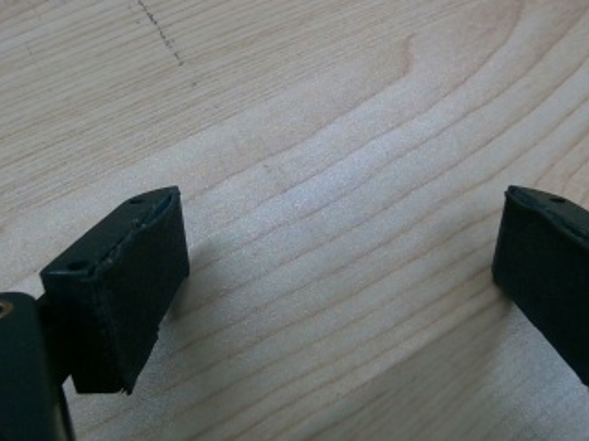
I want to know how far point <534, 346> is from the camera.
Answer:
About 10.0 cm
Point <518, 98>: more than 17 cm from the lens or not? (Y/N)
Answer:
N
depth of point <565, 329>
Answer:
About 7.6 cm
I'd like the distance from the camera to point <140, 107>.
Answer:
About 13.1 cm
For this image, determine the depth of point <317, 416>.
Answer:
About 9.4 cm
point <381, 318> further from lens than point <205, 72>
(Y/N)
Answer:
N
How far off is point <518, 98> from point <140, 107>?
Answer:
About 12.5 cm
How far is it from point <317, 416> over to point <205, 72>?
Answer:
About 11.1 cm
